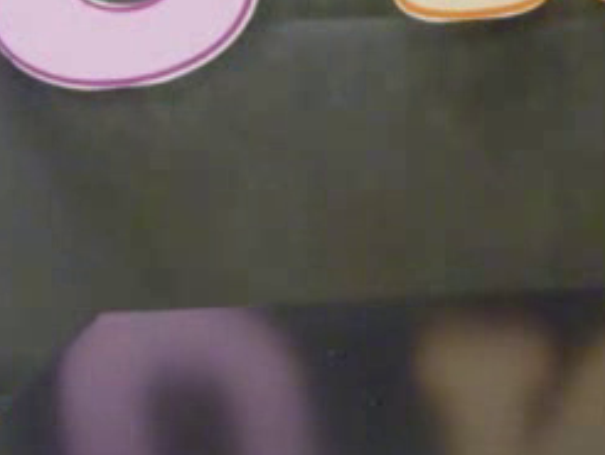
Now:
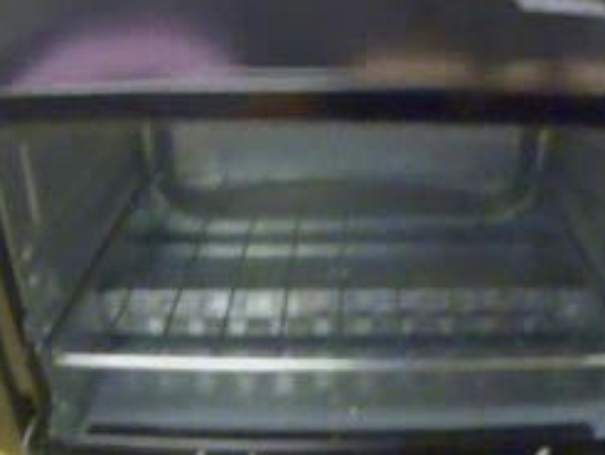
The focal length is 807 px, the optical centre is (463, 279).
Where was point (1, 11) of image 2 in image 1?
[20, 261]
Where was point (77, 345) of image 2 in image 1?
out of view
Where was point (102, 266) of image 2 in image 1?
out of view
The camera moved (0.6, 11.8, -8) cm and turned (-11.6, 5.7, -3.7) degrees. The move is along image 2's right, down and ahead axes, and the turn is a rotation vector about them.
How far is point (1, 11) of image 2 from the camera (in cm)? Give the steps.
Match in image 1: (20, 261)
Lens distortion: too large to triangulate
Depth by eye ~ 65.1 cm
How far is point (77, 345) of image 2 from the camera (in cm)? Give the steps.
Match in image 1: out of view, so can't triangulate
Depth by eye ~ 31.8 cm
